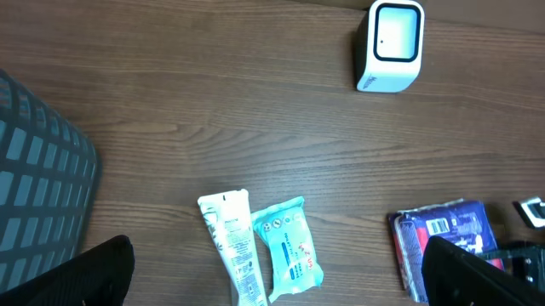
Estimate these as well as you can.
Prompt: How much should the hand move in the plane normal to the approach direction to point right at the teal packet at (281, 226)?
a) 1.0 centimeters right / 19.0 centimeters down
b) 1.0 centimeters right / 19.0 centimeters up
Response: a

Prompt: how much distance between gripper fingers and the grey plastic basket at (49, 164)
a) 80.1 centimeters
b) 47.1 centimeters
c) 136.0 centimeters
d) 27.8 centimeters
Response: d

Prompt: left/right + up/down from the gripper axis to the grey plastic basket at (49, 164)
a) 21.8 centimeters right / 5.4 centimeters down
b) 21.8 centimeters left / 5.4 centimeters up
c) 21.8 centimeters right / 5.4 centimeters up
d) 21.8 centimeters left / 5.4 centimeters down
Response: d

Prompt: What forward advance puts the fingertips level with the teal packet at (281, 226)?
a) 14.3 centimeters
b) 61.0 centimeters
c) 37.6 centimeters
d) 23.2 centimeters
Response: d

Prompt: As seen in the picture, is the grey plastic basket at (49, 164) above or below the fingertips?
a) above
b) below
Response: a

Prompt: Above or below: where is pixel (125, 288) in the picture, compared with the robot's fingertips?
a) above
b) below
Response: b

